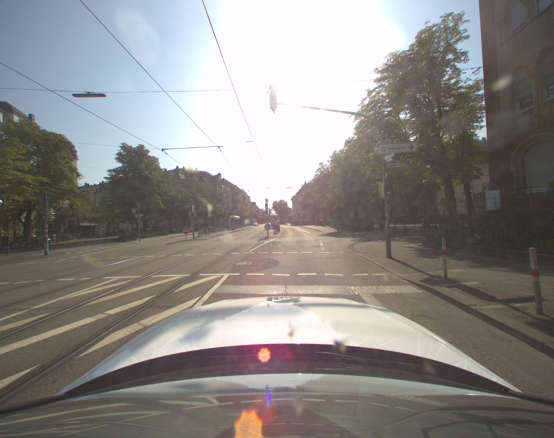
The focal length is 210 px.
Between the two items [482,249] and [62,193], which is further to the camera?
[62,193]

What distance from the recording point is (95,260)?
10244 mm

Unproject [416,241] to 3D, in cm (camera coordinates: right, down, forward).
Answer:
(734, 127, 1124)

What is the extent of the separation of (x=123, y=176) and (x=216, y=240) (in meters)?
22.3

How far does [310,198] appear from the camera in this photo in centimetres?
6656

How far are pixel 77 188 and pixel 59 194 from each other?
1.91 metres

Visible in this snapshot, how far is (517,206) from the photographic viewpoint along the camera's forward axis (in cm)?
1050

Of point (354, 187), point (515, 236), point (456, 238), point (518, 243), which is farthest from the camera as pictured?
point (354, 187)

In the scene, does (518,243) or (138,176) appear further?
(138,176)

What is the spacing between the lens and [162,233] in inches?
1252

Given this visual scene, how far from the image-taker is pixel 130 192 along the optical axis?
28.4m

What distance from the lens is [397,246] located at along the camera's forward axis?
9810 millimetres

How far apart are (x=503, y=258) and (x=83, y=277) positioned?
1253 centimetres

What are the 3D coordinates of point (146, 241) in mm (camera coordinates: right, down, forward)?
(-15345, 2665, 23584)

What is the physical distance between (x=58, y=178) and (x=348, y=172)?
40.1 meters

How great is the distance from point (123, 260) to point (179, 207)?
1286 inches

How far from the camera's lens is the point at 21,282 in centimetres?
630

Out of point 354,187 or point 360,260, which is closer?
point 360,260

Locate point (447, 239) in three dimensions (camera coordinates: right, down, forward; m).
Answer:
(6.34, 0.83, 7.91)

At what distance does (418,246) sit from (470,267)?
3800 mm

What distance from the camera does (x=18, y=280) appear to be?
6776mm

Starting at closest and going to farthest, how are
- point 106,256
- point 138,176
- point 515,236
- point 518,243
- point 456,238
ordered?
1. point 518,243
2. point 515,236
3. point 456,238
4. point 106,256
5. point 138,176

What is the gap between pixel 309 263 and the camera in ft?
23.5
